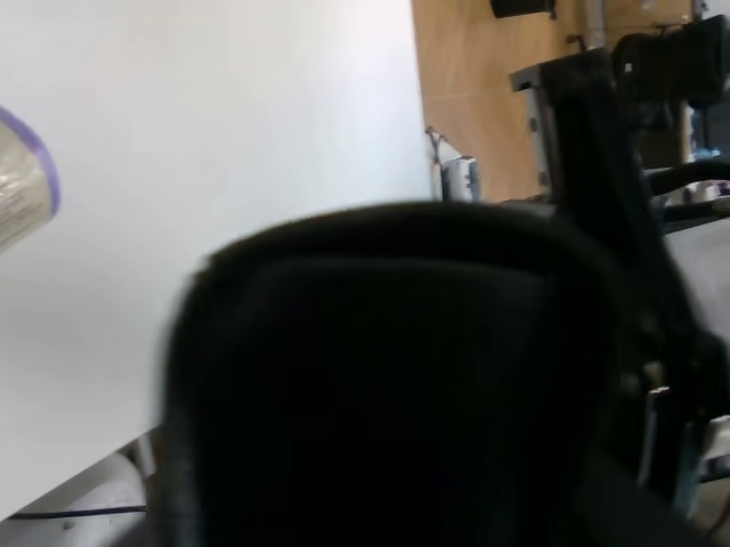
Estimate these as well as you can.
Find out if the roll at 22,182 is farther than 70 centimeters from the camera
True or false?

False

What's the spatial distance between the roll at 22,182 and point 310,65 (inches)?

14.3

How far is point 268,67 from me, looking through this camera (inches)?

22.2

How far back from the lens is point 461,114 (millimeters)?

2748

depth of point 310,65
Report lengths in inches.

24.4

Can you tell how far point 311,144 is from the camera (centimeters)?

62.1

